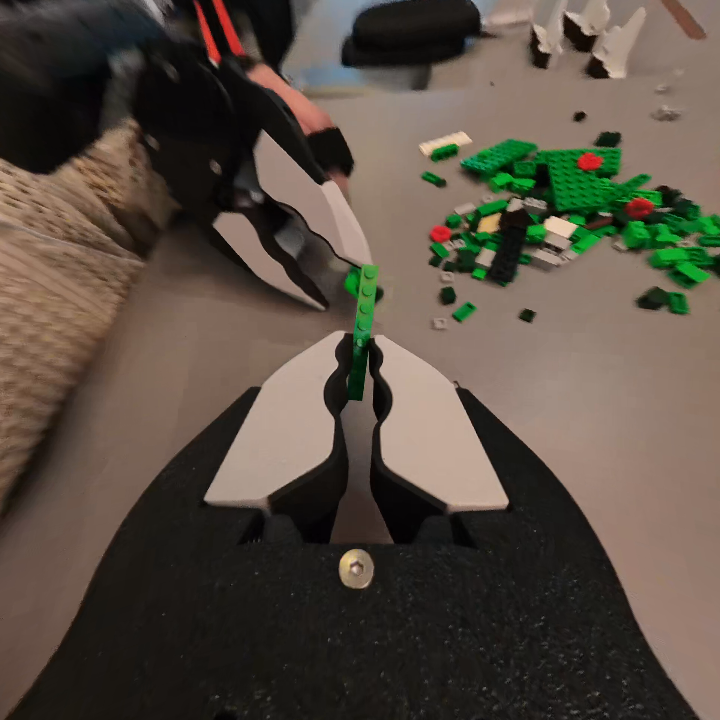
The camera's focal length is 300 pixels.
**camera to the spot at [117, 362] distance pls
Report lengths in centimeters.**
Approximately 23.1 cm.

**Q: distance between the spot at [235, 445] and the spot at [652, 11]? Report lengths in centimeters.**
Approximately 79.6 cm.

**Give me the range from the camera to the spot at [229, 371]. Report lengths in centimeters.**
Approximately 21.7 cm.

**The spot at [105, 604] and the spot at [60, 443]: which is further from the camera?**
The spot at [60, 443].

